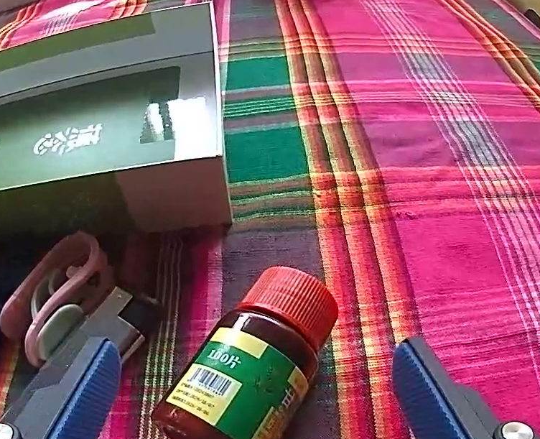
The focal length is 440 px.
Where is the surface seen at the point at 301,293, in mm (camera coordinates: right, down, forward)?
(9, 20, 121)

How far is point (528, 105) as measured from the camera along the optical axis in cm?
22.3

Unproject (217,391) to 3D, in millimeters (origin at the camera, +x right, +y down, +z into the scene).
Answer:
(-12, 40, 98)

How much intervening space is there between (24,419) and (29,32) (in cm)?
38.9

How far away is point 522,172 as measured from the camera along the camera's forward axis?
187 millimetres

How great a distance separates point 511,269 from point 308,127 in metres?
0.12

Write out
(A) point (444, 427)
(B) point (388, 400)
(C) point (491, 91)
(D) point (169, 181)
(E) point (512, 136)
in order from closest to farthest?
(A) point (444, 427) < (B) point (388, 400) < (D) point (169, 181) < (E) point (512, 136) < (C) point (491, 91)

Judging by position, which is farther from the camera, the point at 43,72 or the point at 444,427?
the point at 43,72

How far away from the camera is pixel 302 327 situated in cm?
11.5

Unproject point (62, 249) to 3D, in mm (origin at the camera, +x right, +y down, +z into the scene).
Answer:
(-77, 11, 151)

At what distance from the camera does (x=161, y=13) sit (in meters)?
0.24

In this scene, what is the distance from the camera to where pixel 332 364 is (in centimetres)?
13.4

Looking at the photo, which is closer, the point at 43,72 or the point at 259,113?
the point at 259,113

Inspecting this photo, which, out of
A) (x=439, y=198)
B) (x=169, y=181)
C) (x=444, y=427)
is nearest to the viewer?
(x=444, y=427)

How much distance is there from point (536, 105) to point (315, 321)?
0.20m

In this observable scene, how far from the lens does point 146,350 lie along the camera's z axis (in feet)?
0.46

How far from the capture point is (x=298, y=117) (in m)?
0.22

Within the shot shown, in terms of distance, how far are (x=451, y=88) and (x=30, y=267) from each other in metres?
0.24

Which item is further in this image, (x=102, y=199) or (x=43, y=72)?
(x=43, y=72)

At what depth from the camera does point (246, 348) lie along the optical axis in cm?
10.6

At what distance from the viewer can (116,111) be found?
0.23m

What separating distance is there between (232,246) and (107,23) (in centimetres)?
17.5

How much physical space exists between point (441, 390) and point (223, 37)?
0.27 meters
